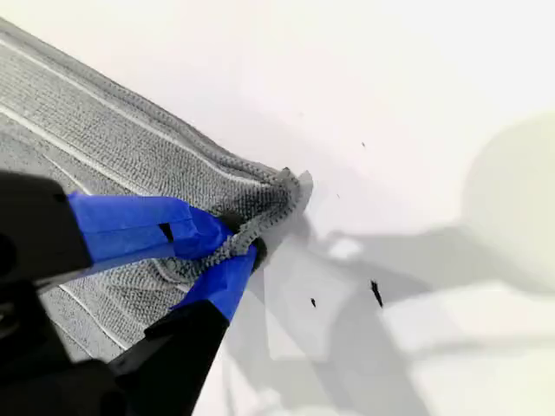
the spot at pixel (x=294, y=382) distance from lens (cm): 16.4
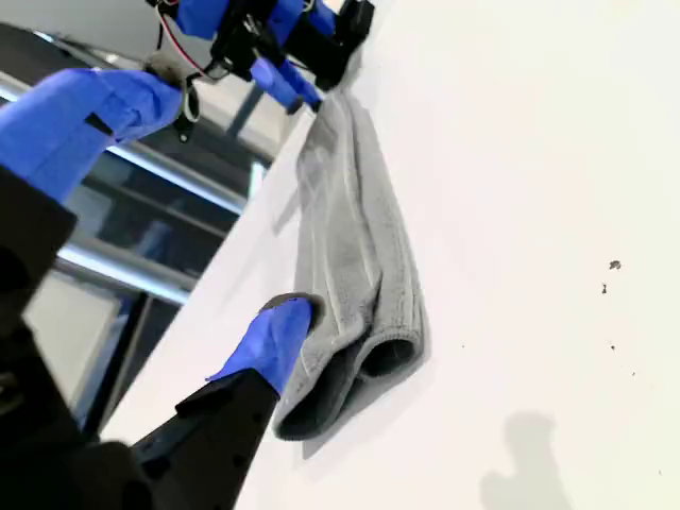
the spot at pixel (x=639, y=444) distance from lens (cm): 13.3
